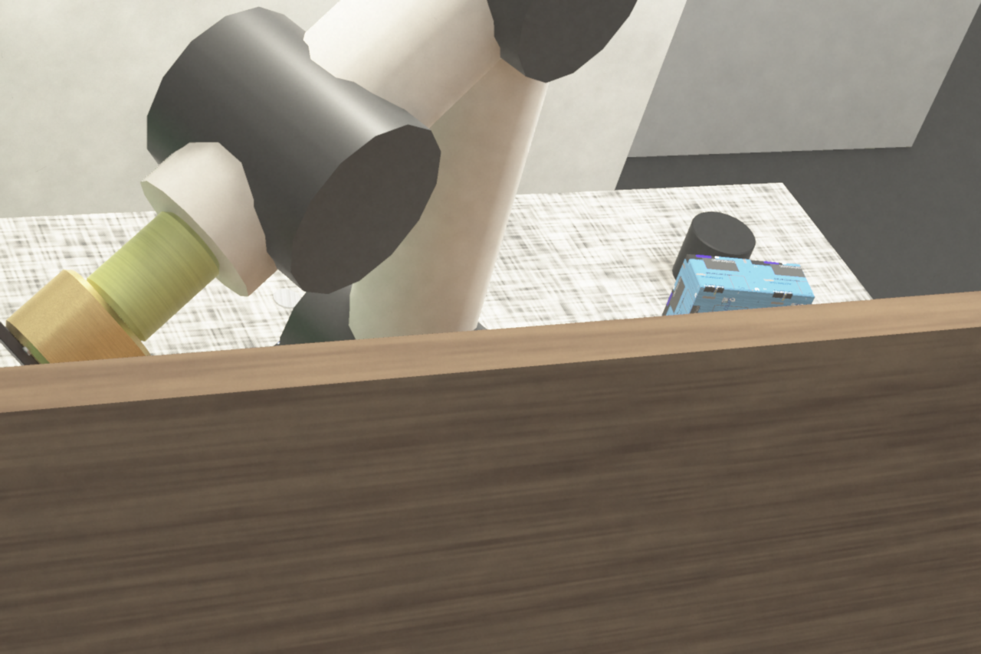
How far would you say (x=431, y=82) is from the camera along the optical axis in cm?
111.6

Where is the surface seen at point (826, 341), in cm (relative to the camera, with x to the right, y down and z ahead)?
(12.5, 0.5, 80.7)

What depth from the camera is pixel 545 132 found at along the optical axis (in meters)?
2.18

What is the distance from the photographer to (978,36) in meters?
4.19

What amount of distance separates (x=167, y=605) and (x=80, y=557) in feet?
0.15

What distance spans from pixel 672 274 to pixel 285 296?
0.35 metres

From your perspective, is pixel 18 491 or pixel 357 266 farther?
pixel 357 266

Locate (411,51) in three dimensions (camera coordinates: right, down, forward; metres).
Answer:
(-0.040, -0.140, 1.107)

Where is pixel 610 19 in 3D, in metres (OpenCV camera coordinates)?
(0.065, -0.166, 1.175)

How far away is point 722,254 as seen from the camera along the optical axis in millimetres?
1790

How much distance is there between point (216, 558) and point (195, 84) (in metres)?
0.41

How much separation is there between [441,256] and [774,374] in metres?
0.47

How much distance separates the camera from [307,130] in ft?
3.51

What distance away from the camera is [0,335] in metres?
1.07

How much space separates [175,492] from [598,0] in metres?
0.52

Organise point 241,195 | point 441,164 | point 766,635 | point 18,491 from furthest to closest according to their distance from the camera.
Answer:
point 441,164
point 241,195
point 766,635
point 18,491

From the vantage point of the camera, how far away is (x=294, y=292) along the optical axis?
1678 millimetres

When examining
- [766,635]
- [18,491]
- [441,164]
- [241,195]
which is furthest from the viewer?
[441,164]

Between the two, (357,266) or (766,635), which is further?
(357,266)

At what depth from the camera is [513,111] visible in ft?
3.93

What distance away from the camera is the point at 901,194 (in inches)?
144.37

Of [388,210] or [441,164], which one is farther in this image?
[441,164]

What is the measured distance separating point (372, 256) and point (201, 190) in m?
0.11
